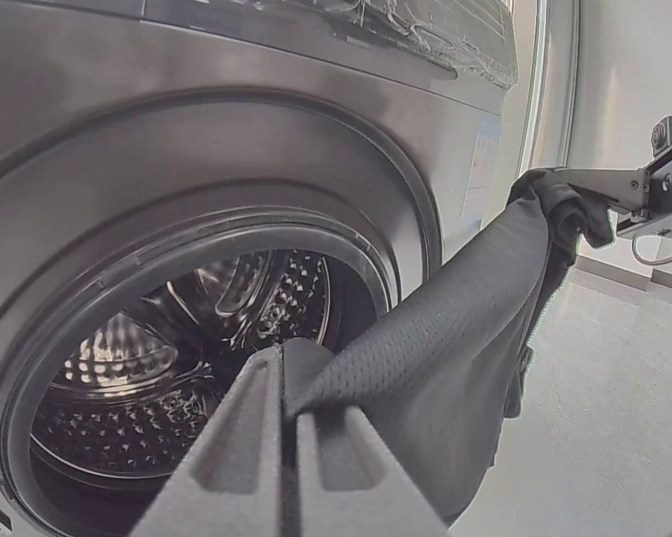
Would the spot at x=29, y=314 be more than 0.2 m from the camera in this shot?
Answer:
nope
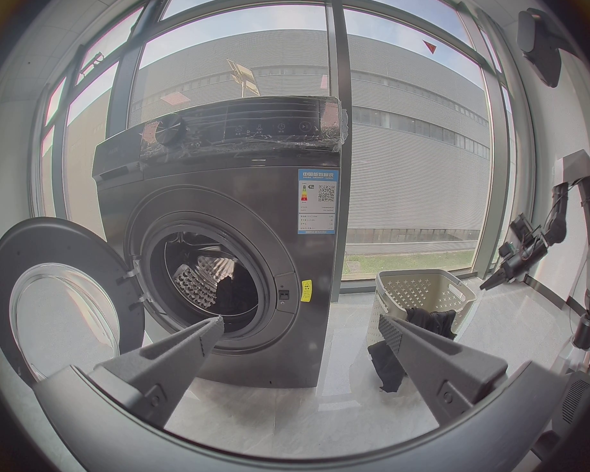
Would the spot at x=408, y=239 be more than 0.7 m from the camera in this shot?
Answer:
yep
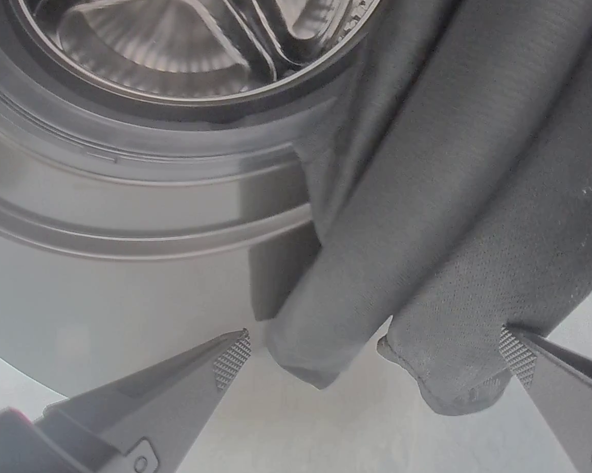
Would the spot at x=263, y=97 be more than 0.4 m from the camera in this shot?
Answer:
nope
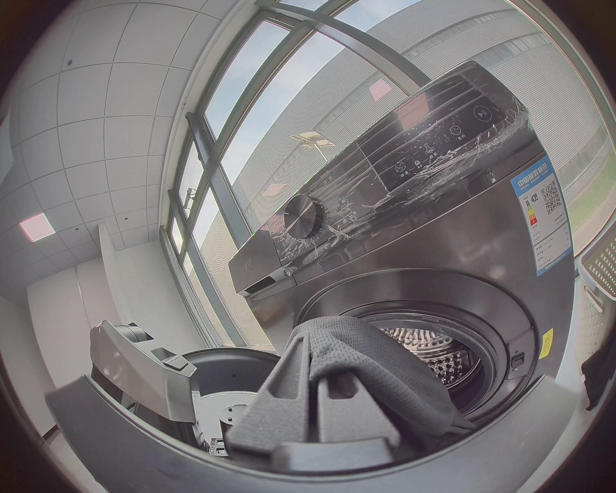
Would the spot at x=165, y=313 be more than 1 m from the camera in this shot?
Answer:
yep
